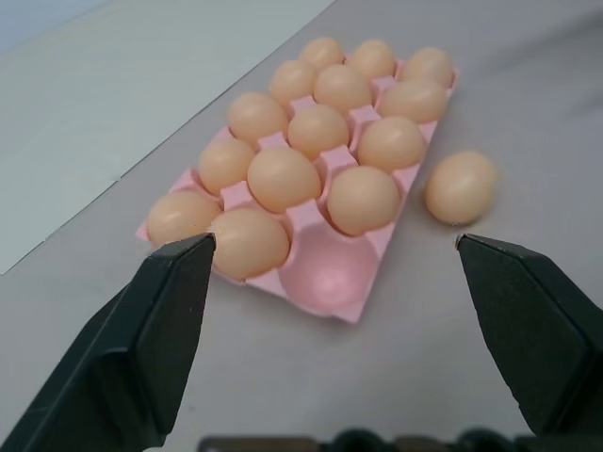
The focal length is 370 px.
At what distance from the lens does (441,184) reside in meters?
0.200

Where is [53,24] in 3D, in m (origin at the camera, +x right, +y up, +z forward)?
(-0.326, 0.267, 0.482)

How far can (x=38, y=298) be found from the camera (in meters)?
0.208

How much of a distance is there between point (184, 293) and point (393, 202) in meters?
0.135

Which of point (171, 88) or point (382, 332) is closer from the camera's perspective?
point (382, 332)

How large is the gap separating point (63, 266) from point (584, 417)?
0.811 ft

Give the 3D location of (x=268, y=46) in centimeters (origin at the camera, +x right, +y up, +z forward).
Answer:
(-3.3, 18.0, 36.8)

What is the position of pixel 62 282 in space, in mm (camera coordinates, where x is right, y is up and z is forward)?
(-138, -31, 213)

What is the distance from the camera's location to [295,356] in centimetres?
16.8

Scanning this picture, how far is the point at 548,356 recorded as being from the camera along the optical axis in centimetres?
6.7

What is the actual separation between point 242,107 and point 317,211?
96 mm

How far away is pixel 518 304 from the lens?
77 mm

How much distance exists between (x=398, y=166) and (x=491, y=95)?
126 mm

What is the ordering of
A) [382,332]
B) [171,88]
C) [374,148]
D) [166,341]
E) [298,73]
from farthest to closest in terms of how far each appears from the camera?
[171,88] → [298,73] → [374,148] → [382,332] → [166,341]

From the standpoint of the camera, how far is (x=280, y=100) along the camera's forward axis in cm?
25.9

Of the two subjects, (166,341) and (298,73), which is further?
(298,73)

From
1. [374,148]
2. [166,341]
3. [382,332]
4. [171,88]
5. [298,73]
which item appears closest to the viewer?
[166,341]

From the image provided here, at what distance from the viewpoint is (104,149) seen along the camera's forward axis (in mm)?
293

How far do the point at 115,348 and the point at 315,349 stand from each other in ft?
0.401

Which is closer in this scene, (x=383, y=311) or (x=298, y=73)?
(x=383, y=311)

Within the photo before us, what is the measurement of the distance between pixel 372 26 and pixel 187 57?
0.188m

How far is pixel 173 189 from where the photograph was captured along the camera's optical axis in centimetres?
21.7

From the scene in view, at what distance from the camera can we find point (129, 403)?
0.207ft
